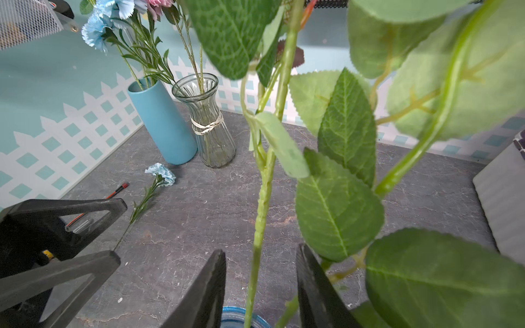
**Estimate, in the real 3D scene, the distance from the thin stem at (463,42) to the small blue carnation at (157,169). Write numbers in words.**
fifty-two centimetres

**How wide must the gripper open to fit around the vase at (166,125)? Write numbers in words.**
eight centimetres

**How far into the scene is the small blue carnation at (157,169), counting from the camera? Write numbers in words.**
forty-seven centimetres

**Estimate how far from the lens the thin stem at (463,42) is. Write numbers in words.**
six centimetres

